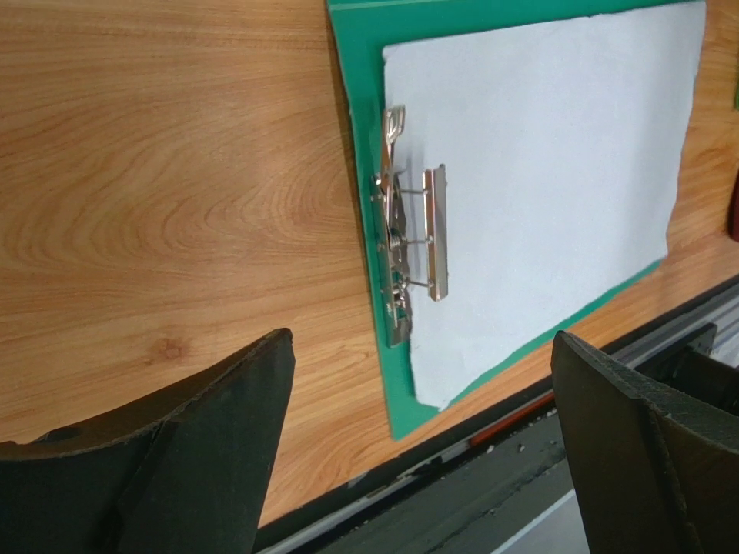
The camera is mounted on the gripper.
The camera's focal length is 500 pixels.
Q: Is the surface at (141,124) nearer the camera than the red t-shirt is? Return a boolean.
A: no red t-shirt visible
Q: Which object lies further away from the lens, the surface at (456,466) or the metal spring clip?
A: surface at (456,466)
